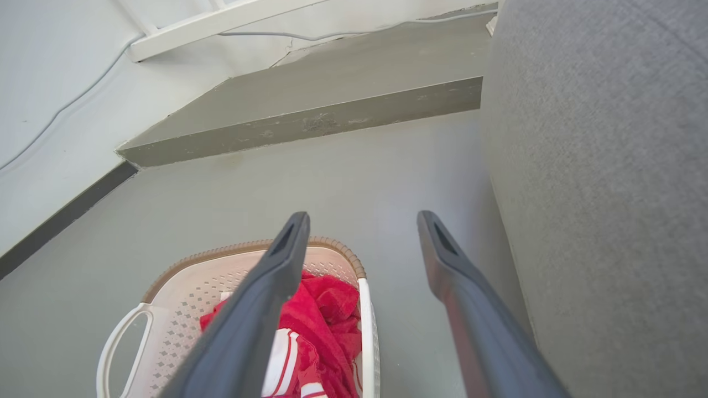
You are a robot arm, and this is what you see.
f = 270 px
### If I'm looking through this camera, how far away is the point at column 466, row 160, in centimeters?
Around 48.2 centimeters.

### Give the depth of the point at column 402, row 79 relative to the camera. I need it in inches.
Roughly 21.8 inches from the viewpoint.

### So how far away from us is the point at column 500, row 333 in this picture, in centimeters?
About 6.1 centimeters.

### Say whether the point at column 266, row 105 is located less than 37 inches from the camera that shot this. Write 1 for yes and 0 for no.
1

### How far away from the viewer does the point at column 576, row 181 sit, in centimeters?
That's 15.1 centimeters.

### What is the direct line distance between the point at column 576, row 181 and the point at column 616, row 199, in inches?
Looks like 1.2 inches.

